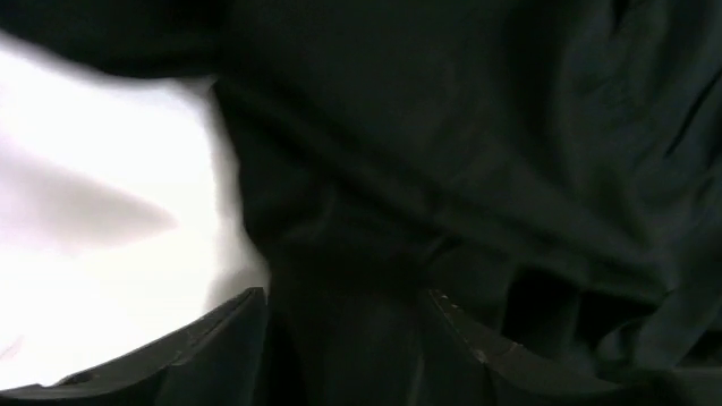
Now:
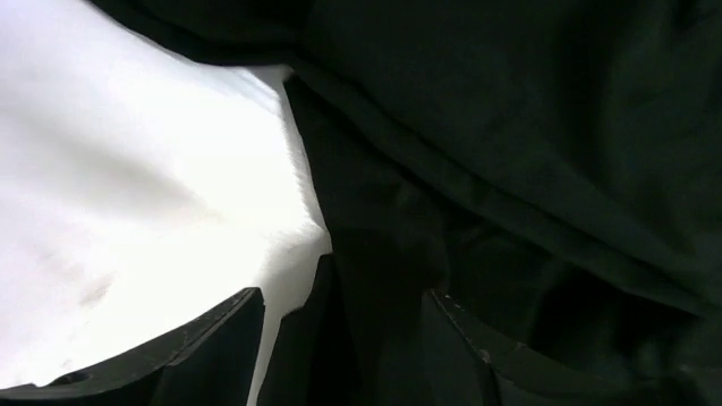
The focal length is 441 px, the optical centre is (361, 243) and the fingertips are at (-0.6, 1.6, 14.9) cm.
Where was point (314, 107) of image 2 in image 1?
[245, 117]
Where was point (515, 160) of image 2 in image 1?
[469, 163]
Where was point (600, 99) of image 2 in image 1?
[551, 94]
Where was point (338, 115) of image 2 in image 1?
[271, 124]
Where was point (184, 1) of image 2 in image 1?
[91, 8]
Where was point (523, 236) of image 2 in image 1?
[478, 239]
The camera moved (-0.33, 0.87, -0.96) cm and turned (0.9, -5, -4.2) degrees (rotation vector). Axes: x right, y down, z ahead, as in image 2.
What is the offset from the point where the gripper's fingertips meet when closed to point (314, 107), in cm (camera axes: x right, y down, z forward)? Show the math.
In image 1: (245, 117)
Lens distortion: too large to triangulate
Estimated depth ≈ 17.7 cm
Right of the camera = (x − centre x) × depth ÷ focal length = (314 − 361) × 17.7 ÷ 441 = -1.9 cm
Down from the camera = (y − centre y) × depth ÷ focal length = (107 − 243) × 17.7 ÷ 441 = -5.5 cm
Offset = (right, down, depth) − fingertips = (-1.9, -5.5, 17.7) − (-0.6, 1.6, 14.9) = (-1.3, -7.1, 2.8) cm
Would closing now pinch that exact spot? no
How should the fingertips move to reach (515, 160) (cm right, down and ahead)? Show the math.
In image 1: (469, 163)
Lens distortion: small
With the camera's turn undone = (469, 163) rotated by (-0.9, 5, 4.2) degrees = (516, 178)
Shift in y = 178 − 160 = 18 px
Pixels from centre = 178 − 243 = -65 px
Depth = (focal length × move down − pixels from centre × move ahead) ÷ shift = (441 × 0.87 − (-65) × (-0.96)) ÷ 18 = (383.67 − 62.4) ÷ 18 = 321.27 ÷ 18 = 17.8 cm
Right of the camera = (x − centre x) × depth ÷ focal length = (515 − 361) × 17.8 ÷ 441 = 6.2 cm
Down from the camera = (y − centre y) × depth ÷ focal length = (160 − 243) × 17.8 ÷ 441 = -3.4 cm
Offset = (right, down, depth) − fingertips = (6.2, -3.4, 17.8) − (-0.6, 1.6, 14.9) = (6.8, -5.0, 2.9) cm
Would closing now pinch that exact spot? no
